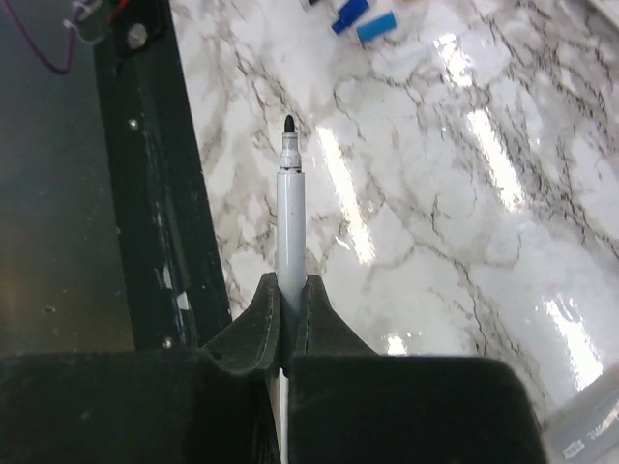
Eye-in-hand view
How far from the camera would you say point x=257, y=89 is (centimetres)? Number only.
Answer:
35.1
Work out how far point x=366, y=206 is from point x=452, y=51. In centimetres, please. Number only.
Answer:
13.0
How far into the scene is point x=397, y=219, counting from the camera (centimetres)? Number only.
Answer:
28.3
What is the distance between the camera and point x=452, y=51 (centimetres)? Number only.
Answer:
27.8
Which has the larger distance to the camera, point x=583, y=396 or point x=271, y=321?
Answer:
point x=583, y=396
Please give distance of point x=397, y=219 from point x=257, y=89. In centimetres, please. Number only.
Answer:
18.1
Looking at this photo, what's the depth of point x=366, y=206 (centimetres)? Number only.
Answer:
29.5
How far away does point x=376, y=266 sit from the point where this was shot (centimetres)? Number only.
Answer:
28.6
